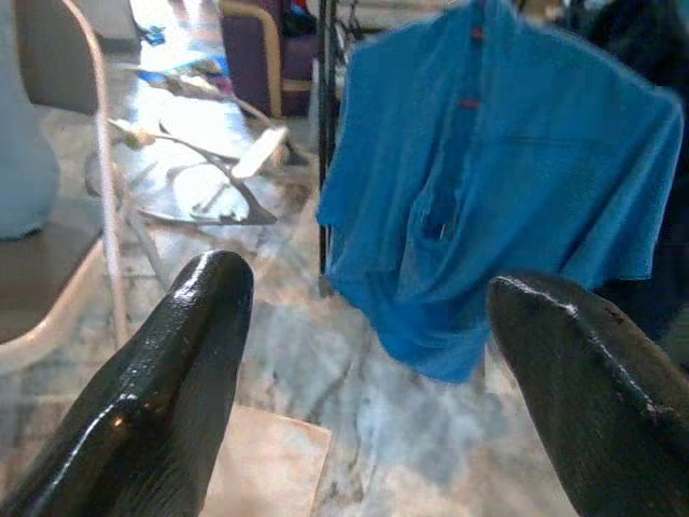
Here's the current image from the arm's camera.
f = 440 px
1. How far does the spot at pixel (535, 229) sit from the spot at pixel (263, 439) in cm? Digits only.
63
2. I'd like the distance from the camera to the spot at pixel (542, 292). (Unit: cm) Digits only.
8
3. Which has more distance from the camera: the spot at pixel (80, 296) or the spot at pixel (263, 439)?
spot at pixel (263, 439)
